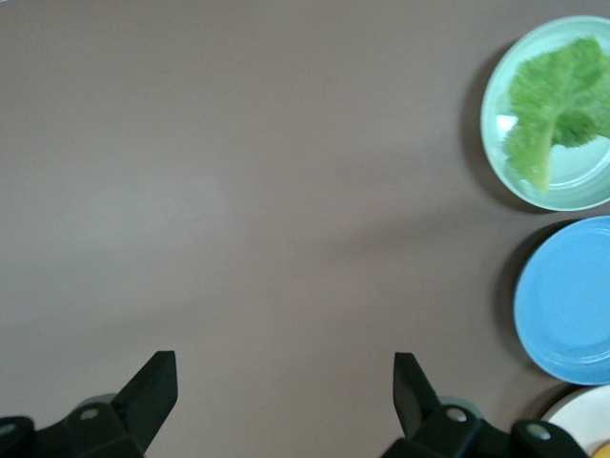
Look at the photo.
Prompt: What's the straight distance from the spot at (296, 235) over to the lettuce near (551, 105)? Give it in inches. Leave out the unit.
Response: 12.2

Prompt: How far apart, point to point, are the spot at (453, 158) and the spot at (279, 337)? Give it in inches. Leave out the unit.
Response: 11.3

Prompt: Find the difference in distance from the camera, the spot at (453, 158) versus the spot at (97, 426). Give it in inches. Leave out the unit.
Response: 12.5

Prompt: Tell me the distance from the camera to the lettuce near (551, 105). Give it in inches. Leave out the unit.
Response: 15.5

Prompt: Say whether the spot at (252, 139) is located less than 20 inches from the camera that shot this.
Response: yep

Prompt: How far off is the spot at (210, 390) from the spot at (252, 139)? Give it in inches. Leave out the unit.
Response: 11.9

Prompt: Tell me the distance from the camera to the spot at (210, 390). Give it in inches. Leave out the unit.
Response: 17.5

